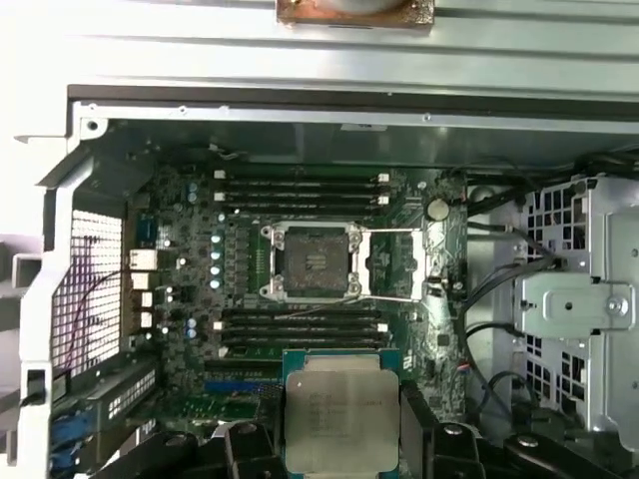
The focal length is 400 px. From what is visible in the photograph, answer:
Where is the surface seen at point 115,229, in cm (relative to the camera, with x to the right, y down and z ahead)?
(-16.2, -1.2, 31.6)

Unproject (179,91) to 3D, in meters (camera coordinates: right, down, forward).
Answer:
(-0.077, -0.085, 0.219)

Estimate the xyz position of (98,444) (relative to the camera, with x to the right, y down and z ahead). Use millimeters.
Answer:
(-142, 130, 254)

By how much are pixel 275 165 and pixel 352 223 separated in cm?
9.0

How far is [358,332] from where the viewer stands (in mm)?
366

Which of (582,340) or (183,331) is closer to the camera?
(582,340)

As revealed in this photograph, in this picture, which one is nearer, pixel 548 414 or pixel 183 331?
pixel 548 414

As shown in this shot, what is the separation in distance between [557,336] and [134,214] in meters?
0.36

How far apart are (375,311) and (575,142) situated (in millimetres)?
205

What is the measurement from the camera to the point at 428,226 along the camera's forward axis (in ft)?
1.22

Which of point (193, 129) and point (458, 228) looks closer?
point (193, 129)

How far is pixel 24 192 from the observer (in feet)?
1.25

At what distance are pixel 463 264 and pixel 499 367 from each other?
110mm

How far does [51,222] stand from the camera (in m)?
0.23

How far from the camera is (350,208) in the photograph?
0.37m

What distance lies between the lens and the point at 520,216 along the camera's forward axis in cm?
39.4

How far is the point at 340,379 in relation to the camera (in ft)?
0.48

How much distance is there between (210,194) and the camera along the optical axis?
36.4cm

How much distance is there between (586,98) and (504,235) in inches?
6.76

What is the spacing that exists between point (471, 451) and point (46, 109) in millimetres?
255

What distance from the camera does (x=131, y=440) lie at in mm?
298

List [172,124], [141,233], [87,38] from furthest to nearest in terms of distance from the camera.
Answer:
[87,38] > [141,233] > [172,124]

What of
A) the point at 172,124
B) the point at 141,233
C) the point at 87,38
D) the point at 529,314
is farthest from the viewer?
the point at 87,38
